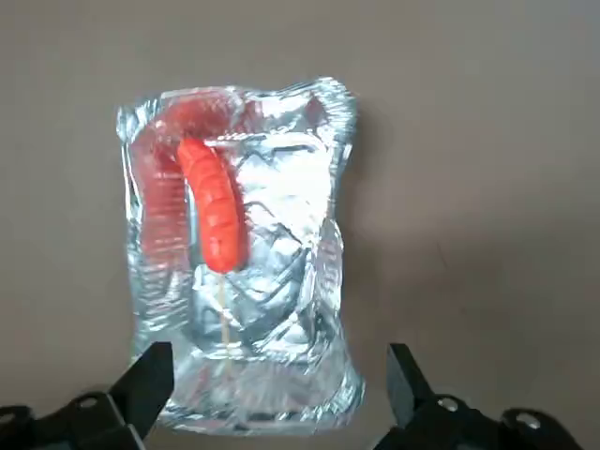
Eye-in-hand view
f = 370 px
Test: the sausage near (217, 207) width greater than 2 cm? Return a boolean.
true

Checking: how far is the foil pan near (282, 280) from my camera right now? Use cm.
Around 26.6 cm.

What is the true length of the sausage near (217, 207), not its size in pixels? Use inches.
Roughly 3.8 in.

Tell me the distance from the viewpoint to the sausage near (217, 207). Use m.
The depth is 0.263 m.

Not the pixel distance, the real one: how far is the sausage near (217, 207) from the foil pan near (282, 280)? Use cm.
~7.1 cm

